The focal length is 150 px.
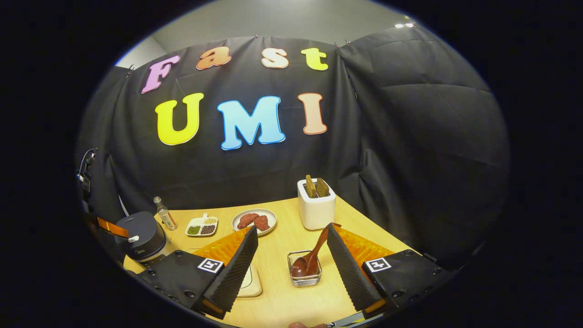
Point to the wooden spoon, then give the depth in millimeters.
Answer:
(314, 253), 291 millimeters

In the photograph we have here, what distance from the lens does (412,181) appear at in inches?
24.26

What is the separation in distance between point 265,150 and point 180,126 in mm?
543

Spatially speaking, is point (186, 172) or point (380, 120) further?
point (380, 120)

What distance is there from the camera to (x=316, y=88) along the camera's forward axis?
821mm

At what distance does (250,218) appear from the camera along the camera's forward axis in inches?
24.01

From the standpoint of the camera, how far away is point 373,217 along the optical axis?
85.8 cm

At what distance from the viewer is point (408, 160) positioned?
0.63 m

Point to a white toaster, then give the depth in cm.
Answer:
[315, 207], 49.3 cm

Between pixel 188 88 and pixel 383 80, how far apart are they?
3.881ft

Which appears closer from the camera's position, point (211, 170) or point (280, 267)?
point (280, 267)

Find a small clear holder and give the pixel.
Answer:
(305,275)

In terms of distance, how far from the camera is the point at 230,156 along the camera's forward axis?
74.7cm

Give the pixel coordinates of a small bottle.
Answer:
[164, 212]

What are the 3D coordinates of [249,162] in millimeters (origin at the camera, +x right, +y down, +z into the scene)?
(-241, -33, 789)

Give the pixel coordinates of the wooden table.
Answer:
[282, 300]

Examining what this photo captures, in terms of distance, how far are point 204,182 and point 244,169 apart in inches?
10.33

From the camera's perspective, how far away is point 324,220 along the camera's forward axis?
1.685ft

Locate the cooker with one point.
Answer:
(141, 234)

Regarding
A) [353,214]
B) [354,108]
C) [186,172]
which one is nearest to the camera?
[353,214]

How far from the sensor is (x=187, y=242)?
0.42m

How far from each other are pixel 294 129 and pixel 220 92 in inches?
20.10

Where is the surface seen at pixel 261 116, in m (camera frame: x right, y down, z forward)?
(-0.177, -0.322, 0.752)
